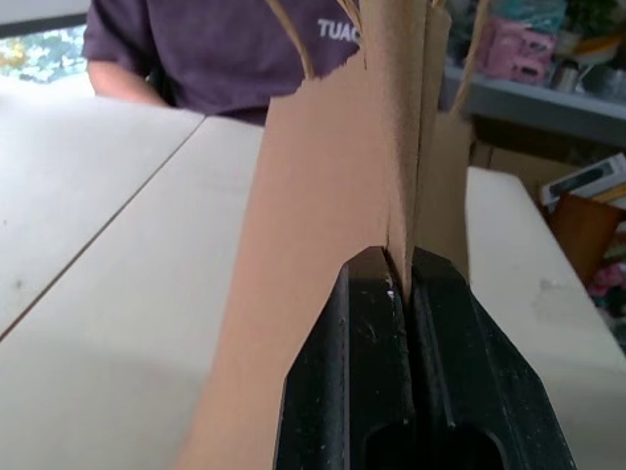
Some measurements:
**Question:** Between the spot at pixel (520, 196) and the spot at pixel (164, 162), which is further from where the shot was taken?
**Answer:** the spot at pixel (520, 196)

**Question:** the spot at pixel (102, 441) further from lens than the spot at pixel (393, 323)
Return a boolean.
**Answer:** true

**Question:** Not the pixel distance, the real one: how far is the spot at pixel (520, 196) from the spot at pixel (102, 441)? A rough figure will do.
**Answer:** 20 inches

**Question:** please estimate depth for the spot at pixel (0, 343)
A rough figure will do.
**Answer:** 11 inches

